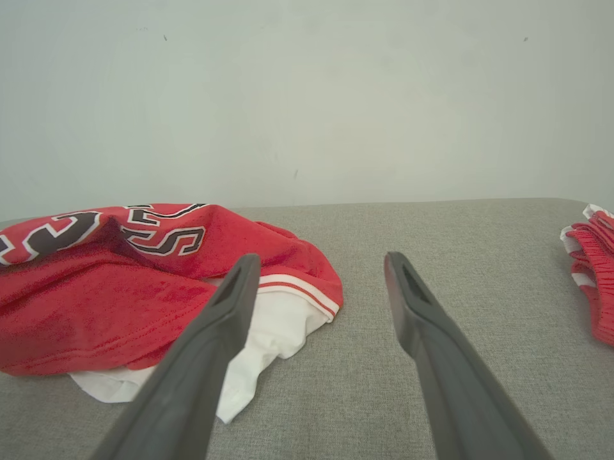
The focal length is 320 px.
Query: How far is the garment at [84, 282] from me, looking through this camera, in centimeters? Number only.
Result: 21.7
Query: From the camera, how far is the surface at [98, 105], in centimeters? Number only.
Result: 60.5
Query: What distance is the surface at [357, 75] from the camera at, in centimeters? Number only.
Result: 51.1
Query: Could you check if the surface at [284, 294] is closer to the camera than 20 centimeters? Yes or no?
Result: no
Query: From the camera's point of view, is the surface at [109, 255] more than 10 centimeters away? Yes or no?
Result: yes
